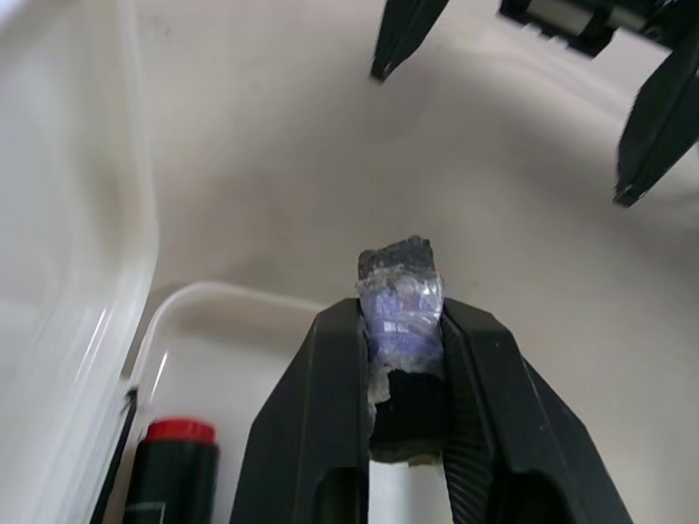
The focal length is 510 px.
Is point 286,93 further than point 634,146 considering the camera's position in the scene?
Yes

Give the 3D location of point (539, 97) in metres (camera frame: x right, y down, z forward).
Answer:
(0.086, -0.075, 0.232)

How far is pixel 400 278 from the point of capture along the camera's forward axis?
91 millimetres

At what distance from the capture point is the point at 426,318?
8.6cm

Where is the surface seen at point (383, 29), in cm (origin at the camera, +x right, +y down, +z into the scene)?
(1.0, -6.7, 14.8)

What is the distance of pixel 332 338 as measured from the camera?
0.077 m

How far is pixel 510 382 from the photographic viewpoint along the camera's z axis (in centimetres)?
6.9

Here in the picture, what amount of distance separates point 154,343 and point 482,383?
0.312 ft

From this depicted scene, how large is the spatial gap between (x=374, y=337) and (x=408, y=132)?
134 millimetres

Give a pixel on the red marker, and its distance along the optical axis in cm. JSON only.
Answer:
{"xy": [167, 501], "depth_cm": 11.1}

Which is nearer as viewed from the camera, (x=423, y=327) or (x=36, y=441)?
(x=423, y=327)

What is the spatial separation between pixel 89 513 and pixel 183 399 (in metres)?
0.032

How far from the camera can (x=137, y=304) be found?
0.138 metres

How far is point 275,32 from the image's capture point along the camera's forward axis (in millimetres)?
211

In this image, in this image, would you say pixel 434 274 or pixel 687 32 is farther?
pixel 687 32

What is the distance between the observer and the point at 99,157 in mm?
155

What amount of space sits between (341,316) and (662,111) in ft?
0.324

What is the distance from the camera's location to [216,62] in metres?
0.195
